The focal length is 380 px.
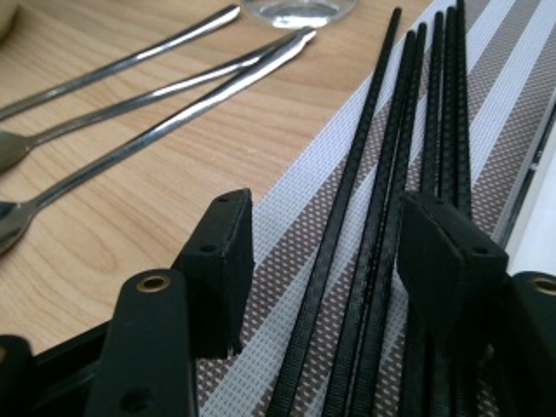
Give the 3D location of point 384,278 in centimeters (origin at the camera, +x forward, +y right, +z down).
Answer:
(11.2, 3.2, 2.1)

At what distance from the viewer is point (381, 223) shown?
12.4 cm

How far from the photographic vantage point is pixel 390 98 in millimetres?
158

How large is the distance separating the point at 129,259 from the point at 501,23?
8.02 inches

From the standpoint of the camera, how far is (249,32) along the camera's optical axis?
191 mm

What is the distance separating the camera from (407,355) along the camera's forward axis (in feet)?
0.325

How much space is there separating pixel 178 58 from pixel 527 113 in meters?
0.157

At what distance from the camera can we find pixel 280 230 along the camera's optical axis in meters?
0.126

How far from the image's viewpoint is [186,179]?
0.462 ft

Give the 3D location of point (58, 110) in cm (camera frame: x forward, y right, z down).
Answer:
(16.7, -9.5, -4.2)

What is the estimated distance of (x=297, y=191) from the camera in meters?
0.134

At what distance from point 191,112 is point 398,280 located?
0.107m

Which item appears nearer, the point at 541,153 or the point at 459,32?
the point at 541,153

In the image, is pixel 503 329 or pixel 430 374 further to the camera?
pixel 430 374

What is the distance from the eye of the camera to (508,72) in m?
0.163

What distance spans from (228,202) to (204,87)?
9.5cm

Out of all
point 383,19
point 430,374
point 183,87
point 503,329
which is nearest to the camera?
point 503,329

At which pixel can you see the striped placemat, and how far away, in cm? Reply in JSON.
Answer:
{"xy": [487, 131], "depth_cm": 14.4}
